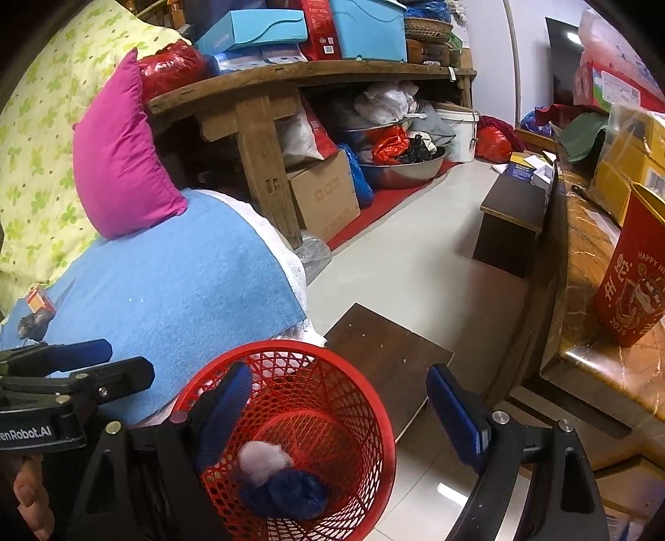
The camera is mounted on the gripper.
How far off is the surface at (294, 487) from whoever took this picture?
22 cm.

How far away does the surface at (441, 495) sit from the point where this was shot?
36 cm.

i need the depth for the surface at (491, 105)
128 cm.

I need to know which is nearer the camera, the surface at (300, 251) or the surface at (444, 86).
The surface at (300, 251).

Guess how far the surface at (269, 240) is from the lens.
36 cm.

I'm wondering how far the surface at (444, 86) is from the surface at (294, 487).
214 cm.

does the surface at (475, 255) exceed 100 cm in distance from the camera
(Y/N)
N.

